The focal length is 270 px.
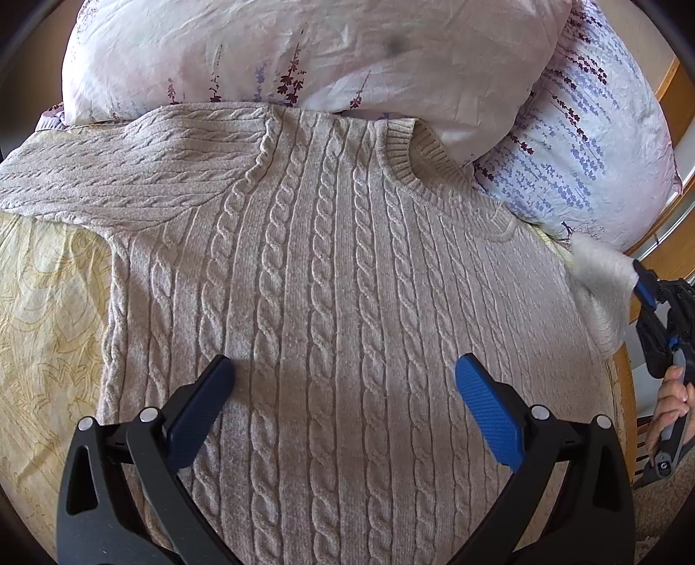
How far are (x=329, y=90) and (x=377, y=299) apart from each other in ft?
0.547

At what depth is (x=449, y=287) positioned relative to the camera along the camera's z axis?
190mm

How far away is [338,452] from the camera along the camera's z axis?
10.7cm

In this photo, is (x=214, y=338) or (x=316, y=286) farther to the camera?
(x=316, y=286)

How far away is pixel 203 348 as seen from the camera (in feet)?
0.357

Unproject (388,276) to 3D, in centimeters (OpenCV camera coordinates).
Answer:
(2.8, -0.6, 17.3)

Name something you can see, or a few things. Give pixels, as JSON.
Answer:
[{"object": "yellow sheet", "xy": [39, 304]}]

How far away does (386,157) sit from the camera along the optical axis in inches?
8.83

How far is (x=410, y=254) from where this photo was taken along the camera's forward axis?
0.191 meters

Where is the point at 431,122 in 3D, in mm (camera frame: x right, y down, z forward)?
(77, -147, 200)

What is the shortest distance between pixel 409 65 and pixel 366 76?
0.035m

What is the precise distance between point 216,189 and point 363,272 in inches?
4.47

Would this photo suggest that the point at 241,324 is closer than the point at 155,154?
Yes

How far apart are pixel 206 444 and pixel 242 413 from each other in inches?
0.91

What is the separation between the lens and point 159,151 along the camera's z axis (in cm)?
14.9

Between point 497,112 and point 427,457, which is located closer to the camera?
point 427,457

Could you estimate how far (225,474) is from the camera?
0.084 m

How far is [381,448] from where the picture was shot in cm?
11.4
